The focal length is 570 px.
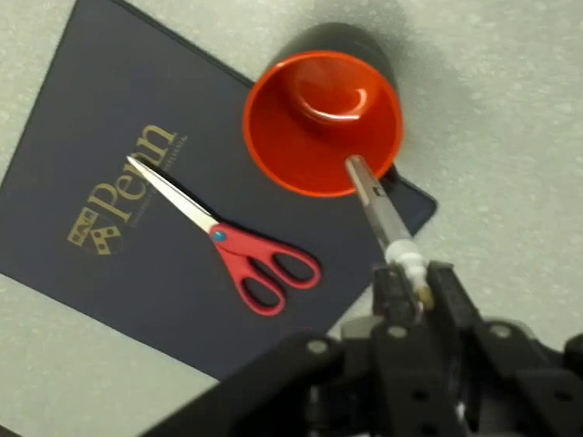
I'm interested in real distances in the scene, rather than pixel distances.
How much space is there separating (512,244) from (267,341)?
22.5 cm

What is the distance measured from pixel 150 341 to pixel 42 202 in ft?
0.504

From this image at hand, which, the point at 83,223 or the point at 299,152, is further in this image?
the point at 83,223

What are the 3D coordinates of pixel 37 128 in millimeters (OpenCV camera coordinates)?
(-188, -66, 431)

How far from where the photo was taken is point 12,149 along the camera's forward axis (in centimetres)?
46.5

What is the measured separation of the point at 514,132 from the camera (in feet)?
1.285

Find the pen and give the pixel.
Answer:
(380, 215)

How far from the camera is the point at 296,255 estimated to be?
0.450m

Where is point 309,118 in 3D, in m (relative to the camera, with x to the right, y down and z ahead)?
(0.012, -0.067, 0.388)

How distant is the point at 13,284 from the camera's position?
55.7cm

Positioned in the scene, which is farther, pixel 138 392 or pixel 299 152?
pixel 138 392

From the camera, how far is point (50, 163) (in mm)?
443

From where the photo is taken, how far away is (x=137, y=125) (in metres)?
0.420

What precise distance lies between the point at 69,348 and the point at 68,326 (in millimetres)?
35

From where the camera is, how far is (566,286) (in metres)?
0.463

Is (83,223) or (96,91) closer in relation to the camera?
(96,91)

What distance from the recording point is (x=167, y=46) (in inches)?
15.31

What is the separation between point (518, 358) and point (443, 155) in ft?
1.022
